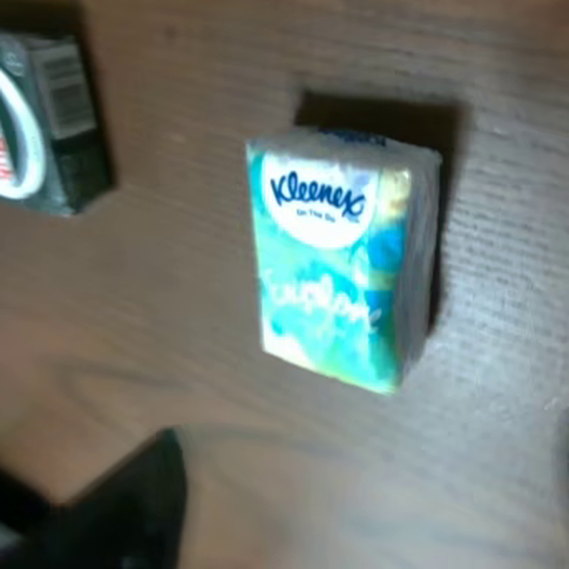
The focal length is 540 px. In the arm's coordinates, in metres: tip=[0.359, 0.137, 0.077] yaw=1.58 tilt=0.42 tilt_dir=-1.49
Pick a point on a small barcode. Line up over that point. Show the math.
Small barcode: at (67, 97)
Going straight down, the gripper lands at: (479, 265)
Gap right in the picture ≈ -0.149 m
Gap up in the picture ≈ 0.042 m
Picture right, in the arm's axes = (cos(yaw), sin(yaw)) = (cos(1.58), sin(1.58)) = (-0.009, 1.000)
Picture up, in the arm's axes = (-sin(yaw), cos(yaw)) = (-1.000, -0.009)
Move = gap right × picture right + gap up × picture up = -0.149 × (-0.009, 1.000) + 0.042 × (-1.000, -0.009) = (-0.041, -0.149) m
Target = tip + move = (0.359, 0.137) + (-0.041, -0.149) = (0.318, -0.012) m
Distance to move = √((-0.041)² + (-0.149)²) = 0.155 m
Lined up already (within 0.02 m)? 0.155 ≥ 0.02, so no
